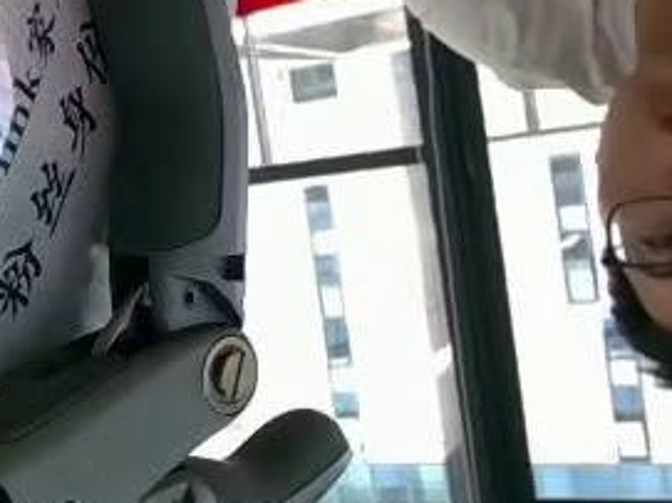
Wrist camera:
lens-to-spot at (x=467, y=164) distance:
341 cm
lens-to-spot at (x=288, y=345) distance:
373 cm
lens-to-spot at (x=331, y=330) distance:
367 cm
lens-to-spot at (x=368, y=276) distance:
361 cm
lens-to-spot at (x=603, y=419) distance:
339 cm
